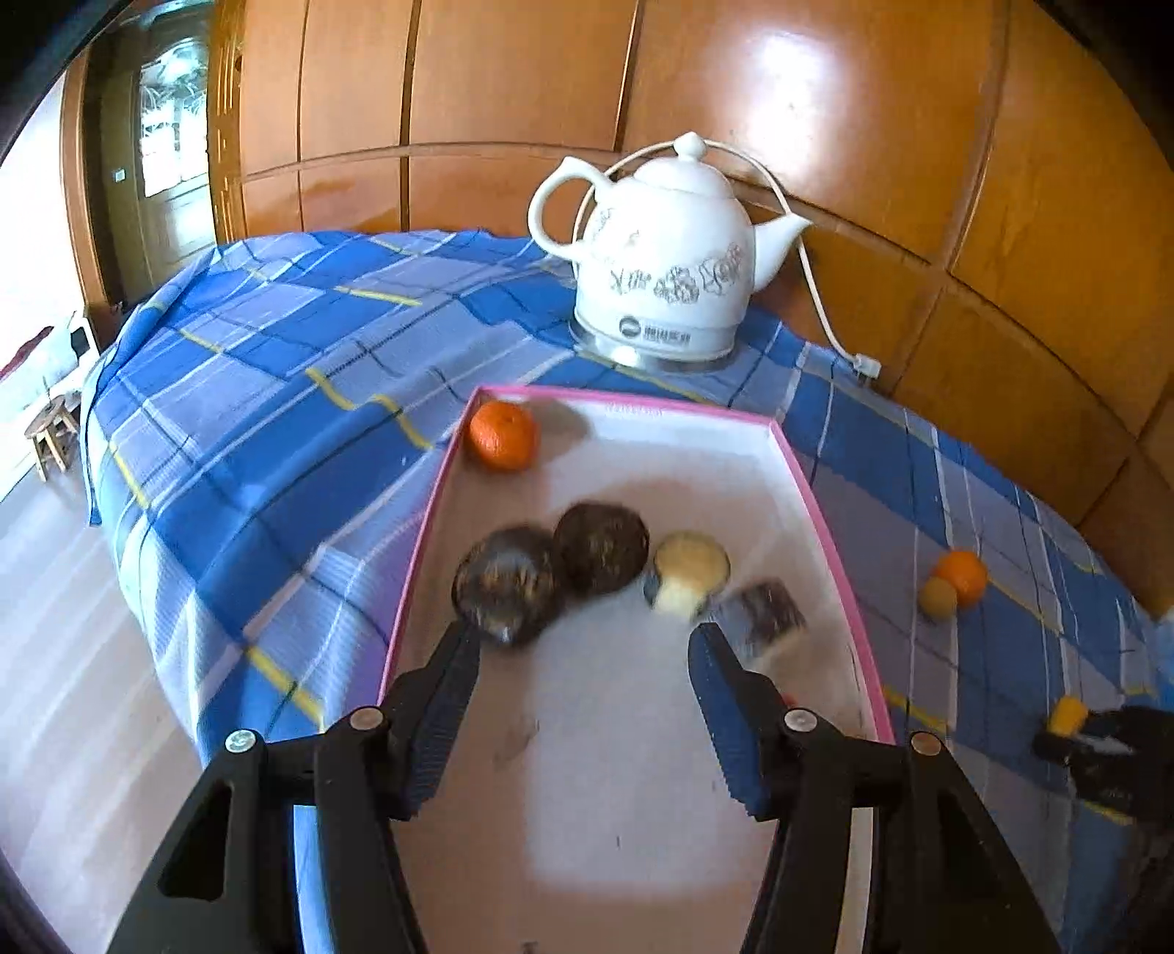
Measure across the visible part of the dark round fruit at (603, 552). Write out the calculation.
Physical span ≈ 4.1 cm
Edges: (596, 502), (609, 593)
Span in pixels = √((609 - 596)² + (593 - 502)²) = 92 px
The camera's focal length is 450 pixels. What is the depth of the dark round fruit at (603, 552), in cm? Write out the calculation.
Depth = focal length · physical span / span in pixels = 450 · 4.1 / 92 = 20.1 cm
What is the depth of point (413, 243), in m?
0.553
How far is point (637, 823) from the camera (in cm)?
13.3
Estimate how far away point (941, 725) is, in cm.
16.5
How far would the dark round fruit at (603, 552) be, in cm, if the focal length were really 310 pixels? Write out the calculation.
Depth = focal length · physical span / span in pixels = 310 · 4.1 / 92 = 13.8 cm
